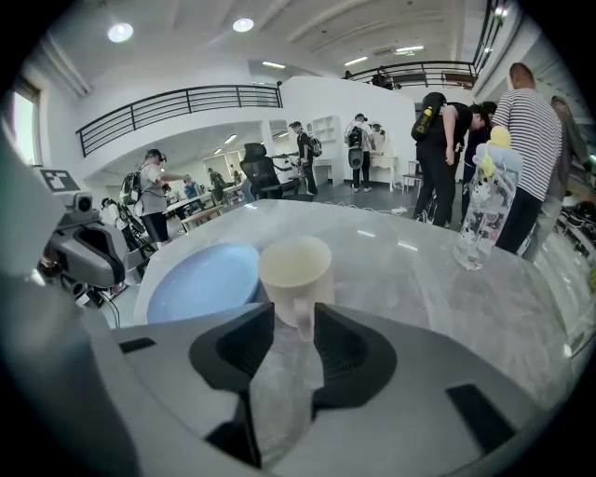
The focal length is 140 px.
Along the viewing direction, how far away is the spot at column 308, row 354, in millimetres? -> 134 millimetres
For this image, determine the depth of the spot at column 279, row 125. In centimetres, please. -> 427.0 centimetres
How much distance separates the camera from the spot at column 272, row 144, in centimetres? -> 421.6 centimetres
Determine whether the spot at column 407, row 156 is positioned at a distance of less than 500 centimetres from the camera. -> Yep
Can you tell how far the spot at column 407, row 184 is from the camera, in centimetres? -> 253.8 centimetres
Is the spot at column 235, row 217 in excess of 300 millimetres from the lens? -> Yep
